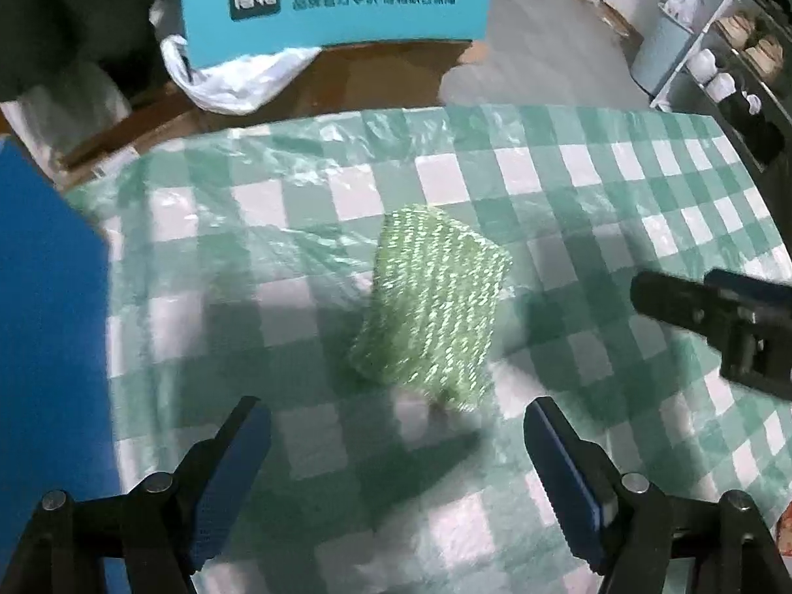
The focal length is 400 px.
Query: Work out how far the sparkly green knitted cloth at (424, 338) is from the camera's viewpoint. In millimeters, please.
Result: About 208mm.
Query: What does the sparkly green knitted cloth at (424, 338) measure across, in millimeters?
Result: 74mm wide.
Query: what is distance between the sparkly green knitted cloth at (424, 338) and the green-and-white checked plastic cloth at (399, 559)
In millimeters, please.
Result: Roughly 118mm in a straight line.
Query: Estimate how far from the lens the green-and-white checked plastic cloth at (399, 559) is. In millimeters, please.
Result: I'd estimate 170mm.
